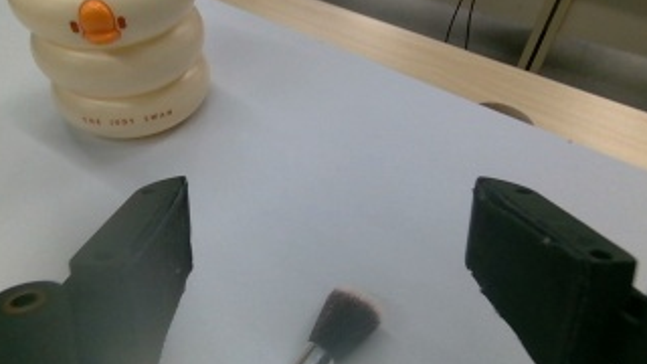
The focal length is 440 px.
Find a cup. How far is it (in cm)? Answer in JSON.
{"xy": [110, 17], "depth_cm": 21.3}
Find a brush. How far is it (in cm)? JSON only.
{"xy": [348, 320], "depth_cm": 18.1}
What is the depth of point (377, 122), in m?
0.295
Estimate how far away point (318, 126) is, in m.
0.291
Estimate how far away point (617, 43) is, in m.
1.178
